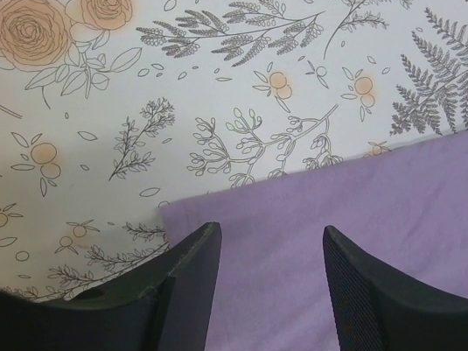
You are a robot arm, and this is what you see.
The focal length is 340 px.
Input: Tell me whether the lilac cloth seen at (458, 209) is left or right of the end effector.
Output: right
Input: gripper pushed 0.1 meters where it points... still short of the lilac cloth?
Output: no
